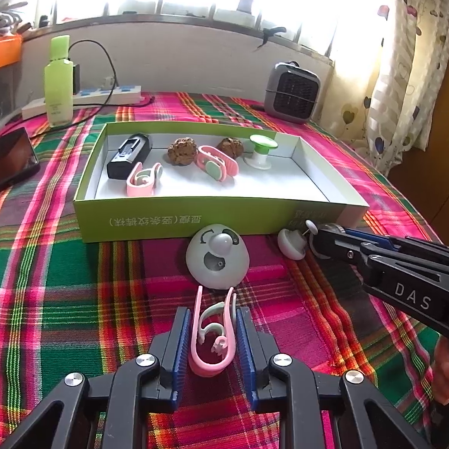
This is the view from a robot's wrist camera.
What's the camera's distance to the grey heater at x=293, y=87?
Depth: 39.4 cm.
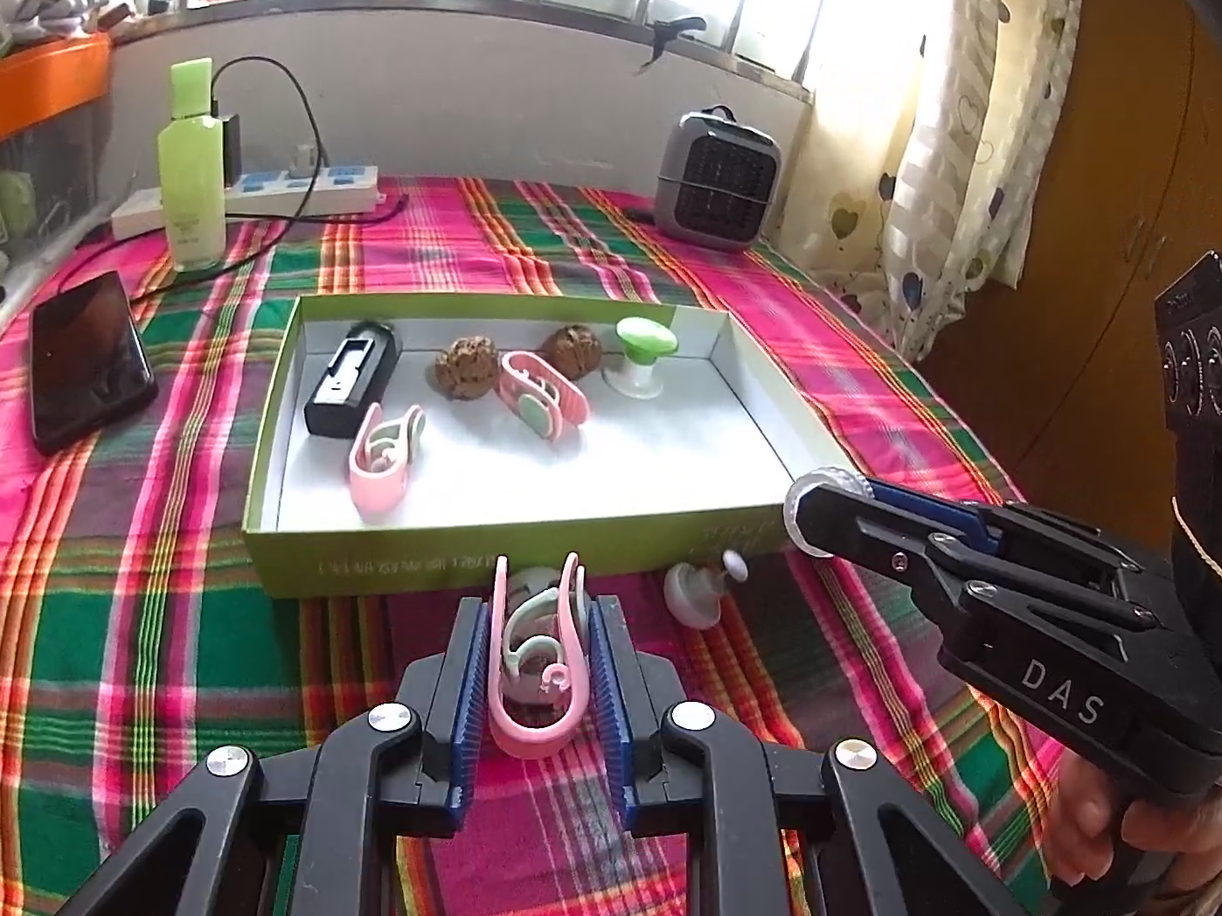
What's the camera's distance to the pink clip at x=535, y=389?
Depth: 23.6 cm.
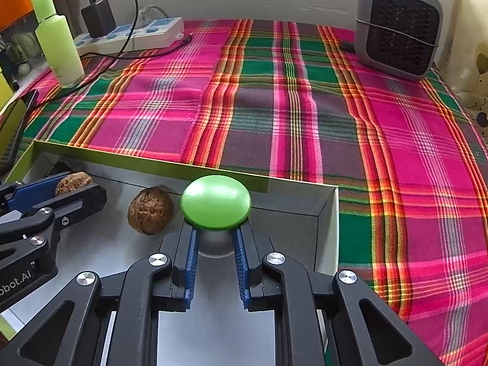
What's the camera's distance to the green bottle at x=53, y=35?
Depth: 23.7 cm.
